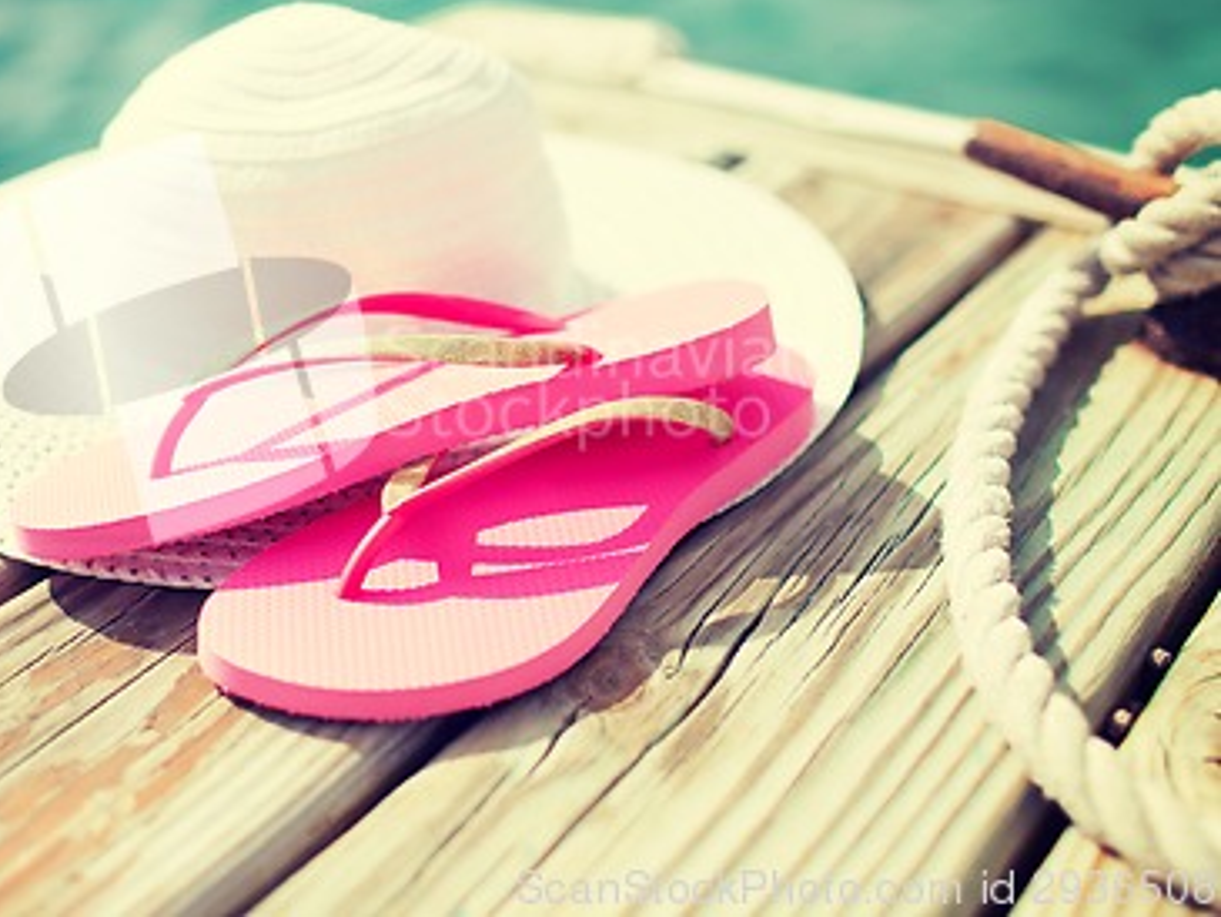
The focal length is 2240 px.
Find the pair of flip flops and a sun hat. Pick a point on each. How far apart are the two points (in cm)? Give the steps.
Pair of flip flops: pixel (463, 490), depth ≈ 74.4 cm
Sun hat: pixel (286, 185), depth ≈ 77.8 cm
Offset in the image plane ≈ 12.0 cm
Depth offset = 77.8 - 74.4 = 3.4 cm
Distance = √(offset in the image plane² + depth offset²) = √(12.0² + 3.4²) = 12.5 cm
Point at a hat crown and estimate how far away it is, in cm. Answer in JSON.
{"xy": [366, 152], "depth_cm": 78.3}
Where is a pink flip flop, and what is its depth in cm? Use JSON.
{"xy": [376, 409], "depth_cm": 74.2}
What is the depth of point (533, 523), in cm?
72.9
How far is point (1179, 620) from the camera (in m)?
0.714
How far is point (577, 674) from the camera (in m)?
0.691
